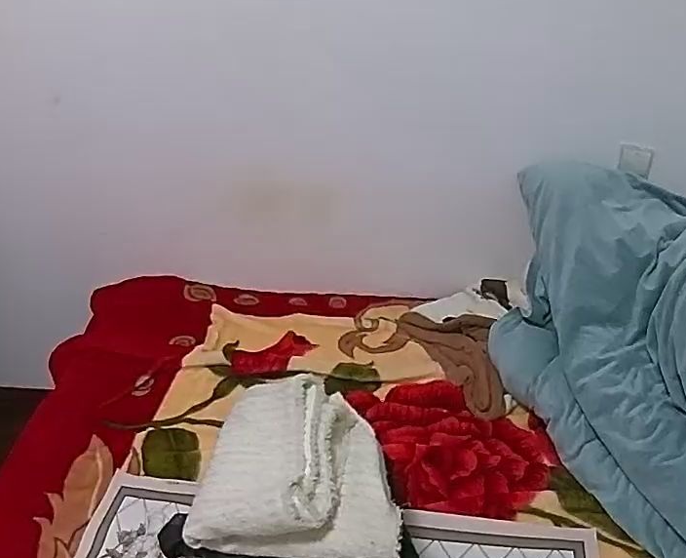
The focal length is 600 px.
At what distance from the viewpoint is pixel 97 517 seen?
39.41 inches

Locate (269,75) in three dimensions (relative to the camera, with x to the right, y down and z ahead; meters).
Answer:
(-0.173, -0.452, 1.278)

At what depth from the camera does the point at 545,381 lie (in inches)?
40.78

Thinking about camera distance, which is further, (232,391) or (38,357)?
(38,357)

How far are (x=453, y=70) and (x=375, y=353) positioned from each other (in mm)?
660

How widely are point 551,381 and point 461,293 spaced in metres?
0.447

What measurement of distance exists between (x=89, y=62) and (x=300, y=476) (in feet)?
3.645

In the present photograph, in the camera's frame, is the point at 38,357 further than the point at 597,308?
Yes

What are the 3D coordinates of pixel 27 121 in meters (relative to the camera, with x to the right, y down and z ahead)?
(-0.846, -0.458, 1.423)

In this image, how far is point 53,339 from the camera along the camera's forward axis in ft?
5.813

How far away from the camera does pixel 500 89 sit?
119.4cm

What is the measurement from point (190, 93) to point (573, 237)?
0.899 meters

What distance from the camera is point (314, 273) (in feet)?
4.913

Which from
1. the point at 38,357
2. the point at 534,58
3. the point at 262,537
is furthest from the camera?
the point at 38,357

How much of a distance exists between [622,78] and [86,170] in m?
1.278

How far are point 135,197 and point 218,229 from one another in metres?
0.241

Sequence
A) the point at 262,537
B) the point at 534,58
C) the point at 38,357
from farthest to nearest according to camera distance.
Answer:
the point at 38,357
the point at 534,58
the point at 262,537

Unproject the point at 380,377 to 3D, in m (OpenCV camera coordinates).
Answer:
(0.083, 0.217, 1.329)

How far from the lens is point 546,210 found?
1218 millimetres

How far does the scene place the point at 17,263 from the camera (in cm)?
164.6

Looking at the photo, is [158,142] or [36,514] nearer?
[36,514]

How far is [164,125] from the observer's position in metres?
1.377

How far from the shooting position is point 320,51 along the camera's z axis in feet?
4.046
